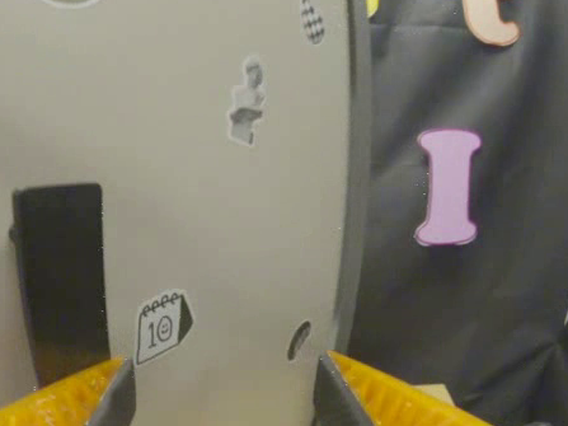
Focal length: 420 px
distance the spot at (397, 104) and the spot at (562, 171)
[A] 18 inches
[B] 10 inches
A
What's the camera's distance to the spot at (397, 104)?
[A] 34 inches
[B] 18 inches
A
For this image, determine the depth of the spot at (455, 108).
[A] 34 inches
[B] 22 inches
[C] 14 inches
A
What's the depth to the spot at (553, 176)?
[A] 63 inches
[B] 33 inches
B
camera to the spot at (464, 308) distance pls
[A] 175 inches
[B] 382 inches
[C] 36 inches
[D] 80 inches
C
